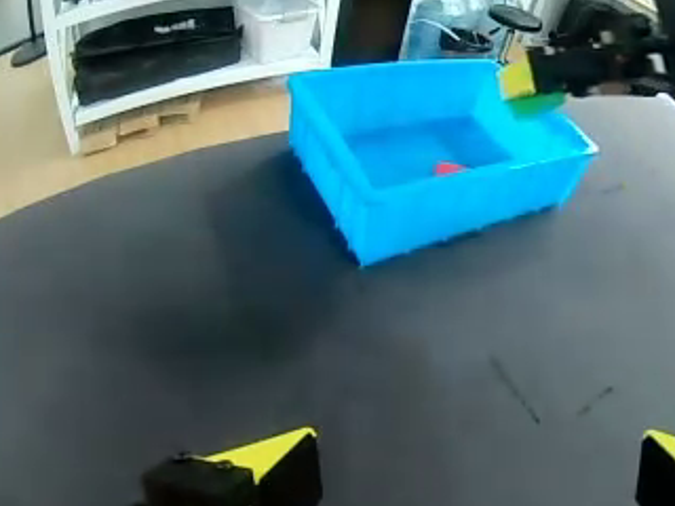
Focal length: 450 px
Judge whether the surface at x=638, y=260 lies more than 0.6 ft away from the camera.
Yes.
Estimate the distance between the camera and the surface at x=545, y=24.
8.0 ft.
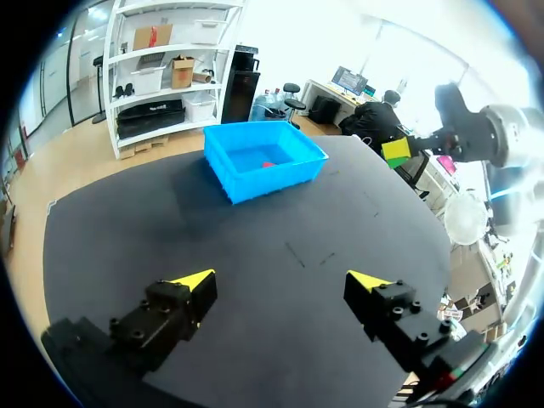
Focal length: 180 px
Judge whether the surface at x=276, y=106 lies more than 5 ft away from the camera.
Yes.
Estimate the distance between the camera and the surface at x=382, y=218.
1.4 ft.
